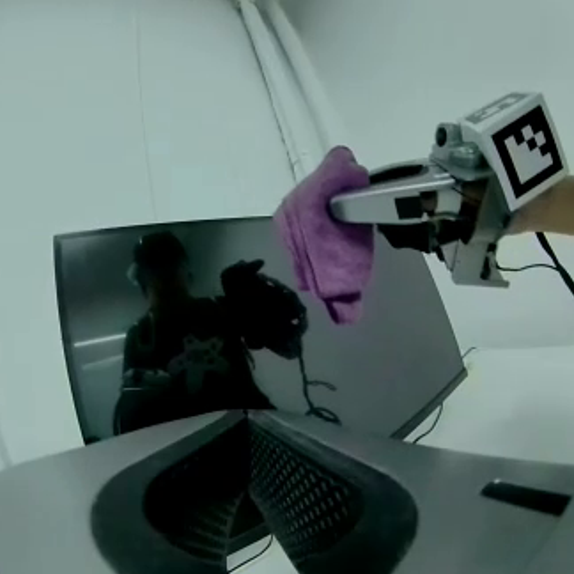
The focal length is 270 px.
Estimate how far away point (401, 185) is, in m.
0.19
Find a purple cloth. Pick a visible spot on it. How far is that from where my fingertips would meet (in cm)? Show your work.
Where the fingertips would meet: pixel (272, 399), depth ≈ 11.0 cm
Purple cloth: pixel (332, 254), depth ≈ 23.2 cm
Forward = object depth - fingertip depth = 23.2 - 11.0 = 12.2 cm
Right of the fingertips ≈ 6.2 cm
Down from the fingertips ≈ -7.4 cm
Straight-line distance = √(forward² + right² + down²) = √(12.2² + 6.2² + (-7.4)²) = 15.6 cm
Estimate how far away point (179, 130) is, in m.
0.78
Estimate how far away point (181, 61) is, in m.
0.84
